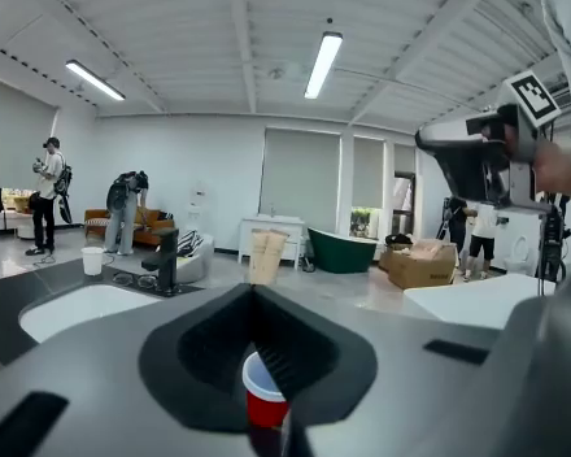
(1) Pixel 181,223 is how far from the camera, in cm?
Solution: about 338.6 centimeters
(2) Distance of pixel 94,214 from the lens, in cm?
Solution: about 262.1 centimeters
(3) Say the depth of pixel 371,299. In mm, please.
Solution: about 2408 millimeters
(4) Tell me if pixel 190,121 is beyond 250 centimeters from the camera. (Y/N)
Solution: Y
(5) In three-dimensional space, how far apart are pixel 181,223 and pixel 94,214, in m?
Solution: about 1.730 meters
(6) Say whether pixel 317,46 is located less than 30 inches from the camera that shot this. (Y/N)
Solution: N
